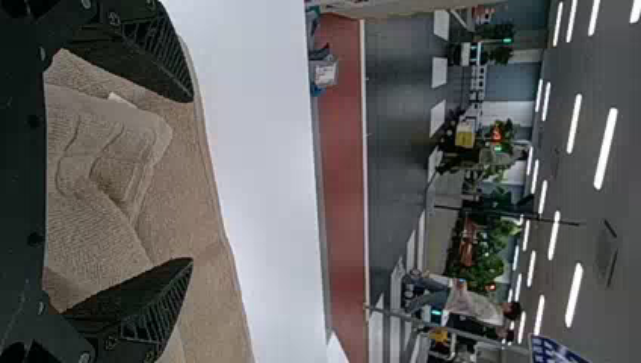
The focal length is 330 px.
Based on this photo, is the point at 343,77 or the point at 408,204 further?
the point at 408,204

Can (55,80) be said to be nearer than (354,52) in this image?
Yes

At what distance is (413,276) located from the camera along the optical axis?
5.509 metres

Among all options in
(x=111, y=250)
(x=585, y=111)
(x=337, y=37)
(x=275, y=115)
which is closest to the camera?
(x=111, y=250)

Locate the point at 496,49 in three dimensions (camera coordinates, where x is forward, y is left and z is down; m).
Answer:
(12.092, -6.548, -4.880)

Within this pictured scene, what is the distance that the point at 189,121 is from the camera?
30.0cm

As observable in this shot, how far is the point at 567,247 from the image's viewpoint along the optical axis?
6.366 metres

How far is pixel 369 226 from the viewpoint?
11.379 ft

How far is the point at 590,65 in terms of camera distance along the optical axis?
20.609ft

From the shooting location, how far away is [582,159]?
614.3cm

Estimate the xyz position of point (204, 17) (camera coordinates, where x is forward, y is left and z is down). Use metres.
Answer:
(0.303, 0.108, -0.152)

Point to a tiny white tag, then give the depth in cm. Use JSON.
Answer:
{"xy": [120, 99], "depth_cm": 24.1}

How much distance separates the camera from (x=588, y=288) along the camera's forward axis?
5.077m

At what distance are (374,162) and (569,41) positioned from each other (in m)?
8.122

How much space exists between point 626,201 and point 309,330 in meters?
5.375

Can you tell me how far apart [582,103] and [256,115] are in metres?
8.299

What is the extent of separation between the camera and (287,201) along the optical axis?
46.1 centimetres

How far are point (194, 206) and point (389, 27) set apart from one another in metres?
3.669
